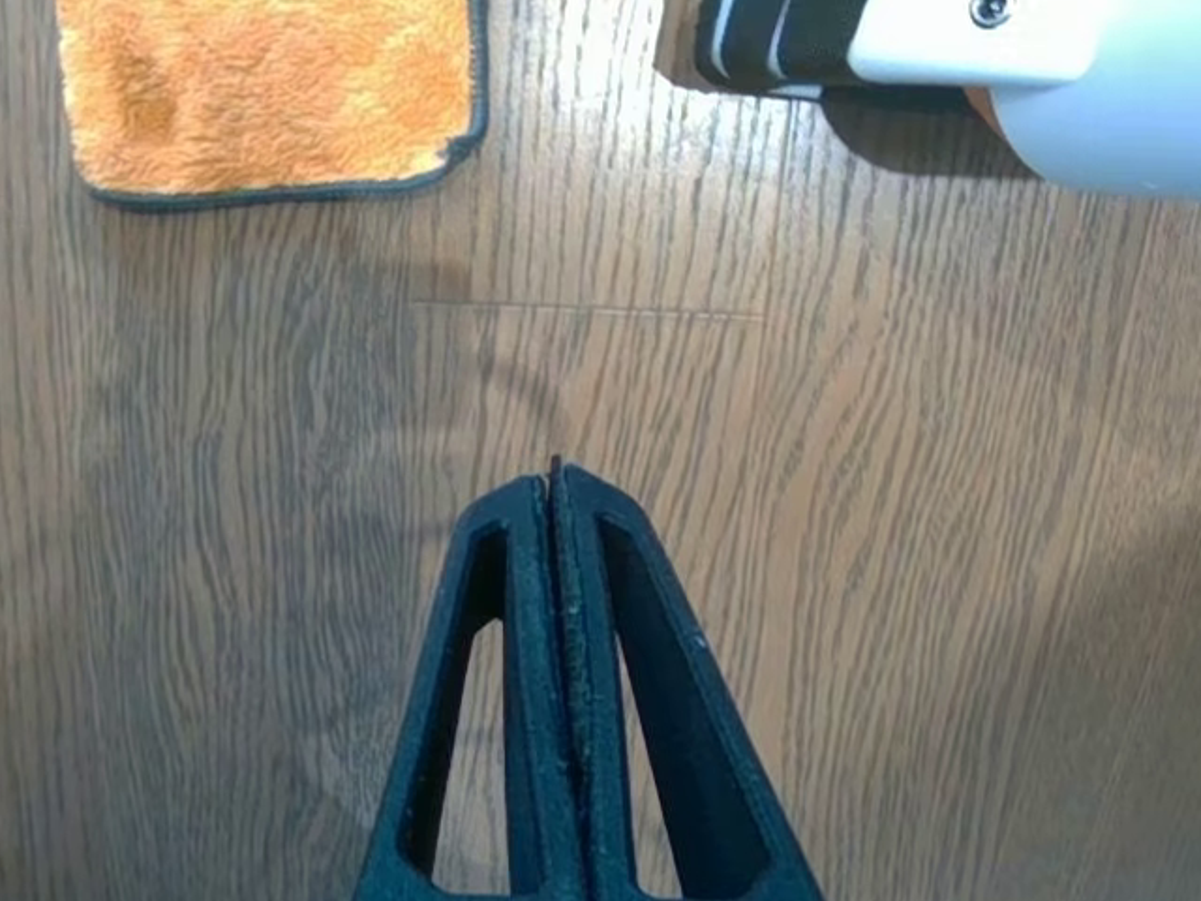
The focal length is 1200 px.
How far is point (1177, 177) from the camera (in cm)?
26.8
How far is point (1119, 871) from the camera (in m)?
0.513
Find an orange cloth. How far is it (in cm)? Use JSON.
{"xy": [267, 17], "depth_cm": 39.2}
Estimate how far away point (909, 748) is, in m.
0.487
